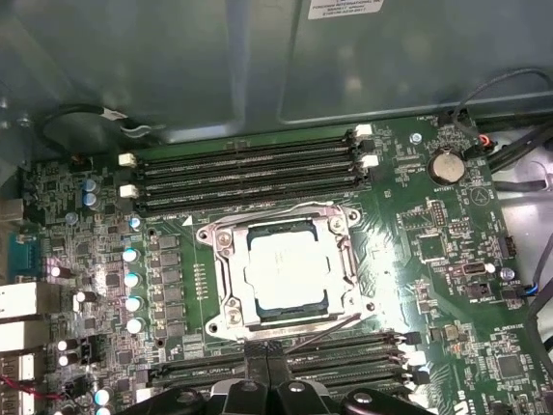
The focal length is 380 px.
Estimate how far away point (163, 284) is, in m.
0.229
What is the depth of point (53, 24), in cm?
14.3
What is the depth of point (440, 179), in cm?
24.2
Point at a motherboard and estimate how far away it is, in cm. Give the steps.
Location: (180, 252)
Opposite edges: (8, 276), (517, 276)
Size in pixels = 517 − 8 = 509 px
Real size ≈ 30.4 cm
Distance = focal length × real size / size in pixels = 380 × 30.4 / 509 = 22.7 cm
